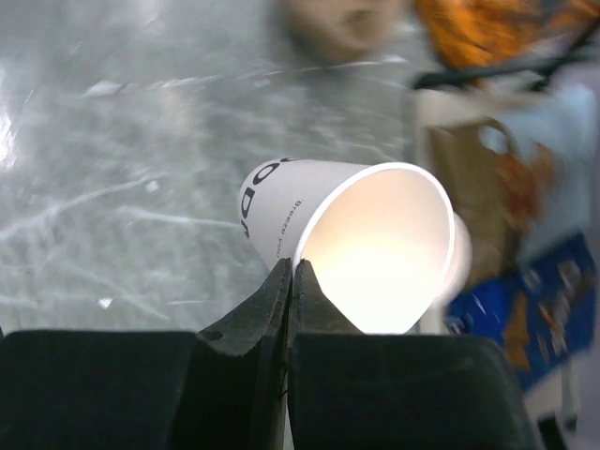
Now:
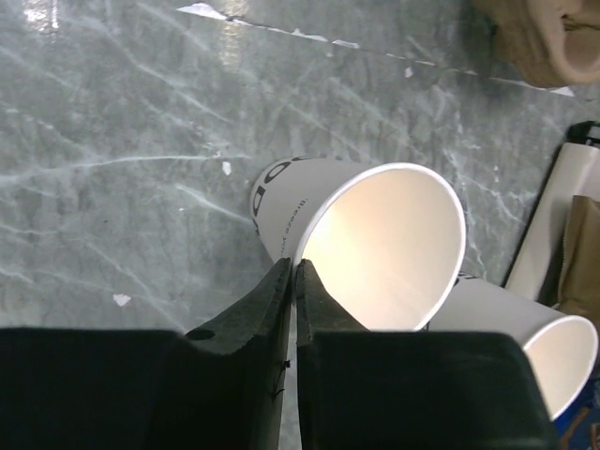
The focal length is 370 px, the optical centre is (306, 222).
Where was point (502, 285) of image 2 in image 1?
hidden
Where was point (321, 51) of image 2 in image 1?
[194, 87]
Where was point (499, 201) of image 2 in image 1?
[378, 152]
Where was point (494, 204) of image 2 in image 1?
[377, 156]
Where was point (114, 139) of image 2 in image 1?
[68, 186]
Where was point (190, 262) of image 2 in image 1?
[149, 261]
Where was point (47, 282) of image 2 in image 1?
[47, 302]
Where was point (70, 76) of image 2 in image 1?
[26, 153]
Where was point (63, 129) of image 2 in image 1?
[31, 190]
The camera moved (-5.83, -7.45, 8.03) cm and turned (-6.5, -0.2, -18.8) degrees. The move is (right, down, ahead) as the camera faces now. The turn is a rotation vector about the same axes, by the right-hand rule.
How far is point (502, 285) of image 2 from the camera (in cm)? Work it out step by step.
Same point in image 1: hidden, so can't triangulate
Depth by eye ~ 36.1 cm
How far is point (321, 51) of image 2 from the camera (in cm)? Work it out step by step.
Same point in image 1: (194, 87)
Lens distortion: small
Corrected for the turn = (194, 87) rotated by (6.5, 0.2, 18.8) degrees = (248, 7)
Disparity in x = 248 - 321 = -73 px
Pixels from centre = 248 - 306 = -58 px
Depth = (focal length * move right - pixels from centre * move ahead) / disparity = (370 * (-5.83) - (-58) * 8.03) / (-73) = (-2157.1 - (-465.74)) / (-73) = -1691.36 / (-73) = 23.2 cm
